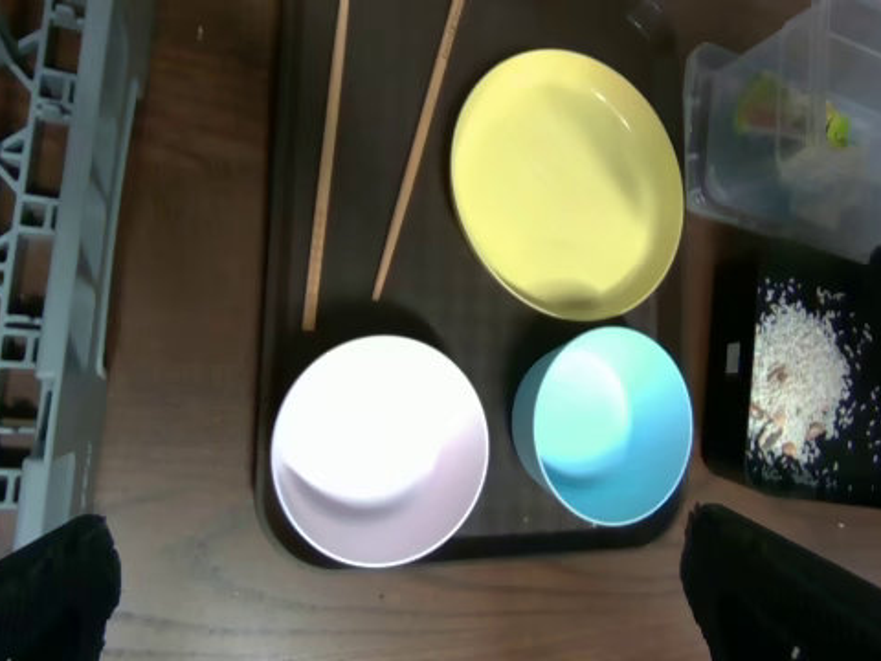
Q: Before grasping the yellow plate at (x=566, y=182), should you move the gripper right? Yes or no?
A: Yes
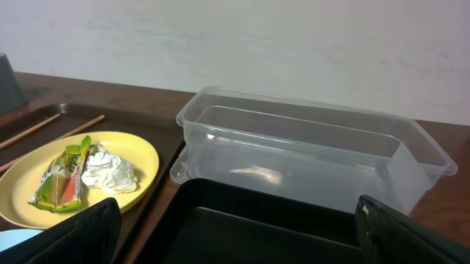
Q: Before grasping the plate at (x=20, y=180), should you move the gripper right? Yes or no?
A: No
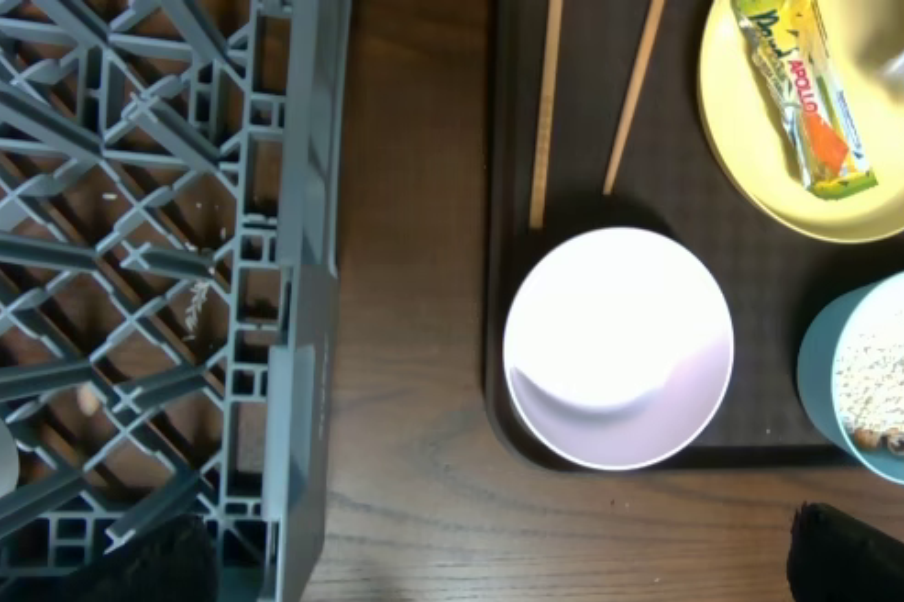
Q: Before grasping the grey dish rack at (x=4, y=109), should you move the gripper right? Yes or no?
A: No
